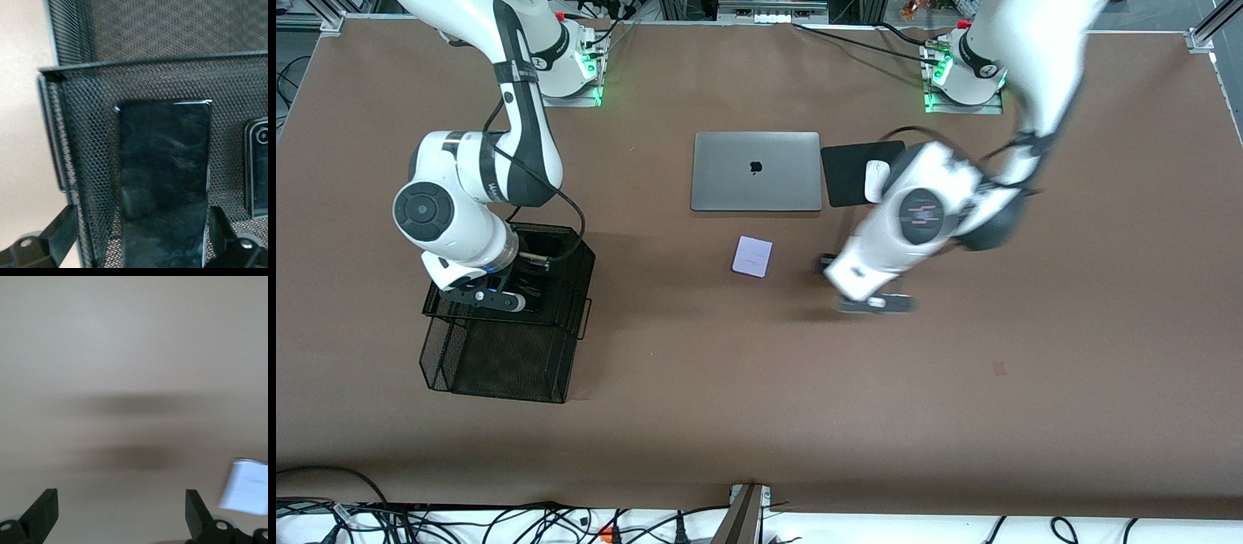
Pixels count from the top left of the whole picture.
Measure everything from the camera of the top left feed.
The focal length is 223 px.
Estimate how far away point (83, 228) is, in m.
0.18
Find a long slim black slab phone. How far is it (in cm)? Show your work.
Pixel: (162, 182)
Edge pixels: (118, 184), (206, 184)
Apparent size = 206 - 118 = 88 px
Real size ≈ 6.9 cm
Depth = focal length × real size / apparent size = 223 × 6.9 / 88 = 17.5 cm
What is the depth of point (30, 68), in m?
0.27
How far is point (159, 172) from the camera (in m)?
0.17
